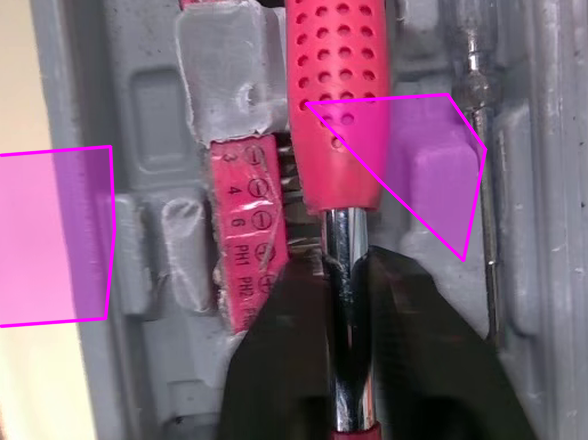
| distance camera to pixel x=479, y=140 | 10.0 cm. |
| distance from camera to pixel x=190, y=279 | 10.6 cm. |
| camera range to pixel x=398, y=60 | 10.3 cm. |
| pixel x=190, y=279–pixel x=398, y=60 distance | 7.1 cm. |
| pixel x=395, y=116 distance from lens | 10.3 cm. |
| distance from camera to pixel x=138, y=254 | 10.8 cm. |
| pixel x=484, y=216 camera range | 10.0 cm. |
